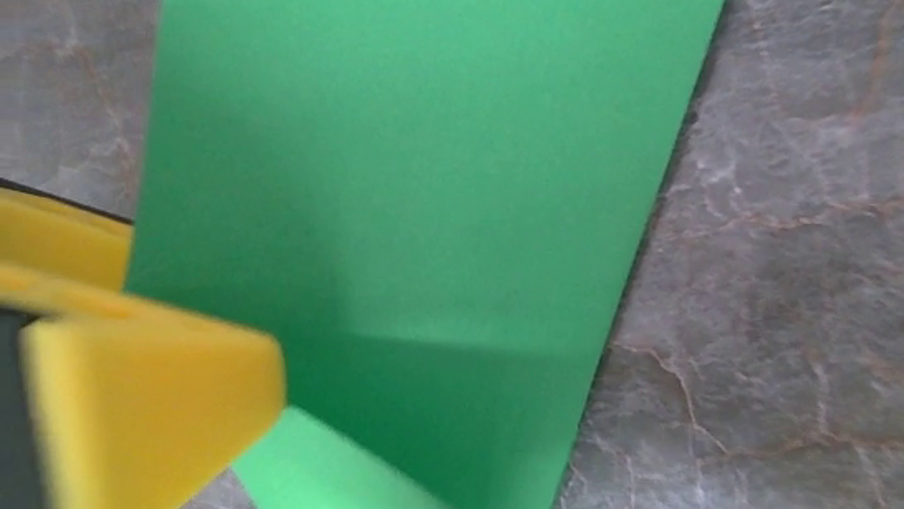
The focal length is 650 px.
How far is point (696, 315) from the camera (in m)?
0.124
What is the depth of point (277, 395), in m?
0.108
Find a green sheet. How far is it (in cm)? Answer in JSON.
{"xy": [418, 118], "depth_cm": 12.9}
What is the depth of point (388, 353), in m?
0.134
